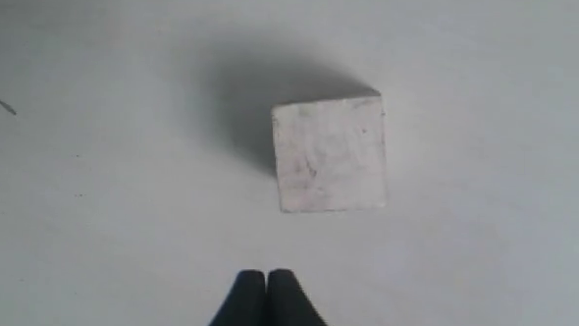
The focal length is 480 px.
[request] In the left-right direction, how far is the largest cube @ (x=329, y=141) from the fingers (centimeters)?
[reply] right 2.4 cm
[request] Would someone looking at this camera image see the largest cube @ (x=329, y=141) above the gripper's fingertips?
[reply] yes
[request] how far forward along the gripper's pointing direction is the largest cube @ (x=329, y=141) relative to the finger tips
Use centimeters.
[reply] 5.9 cm
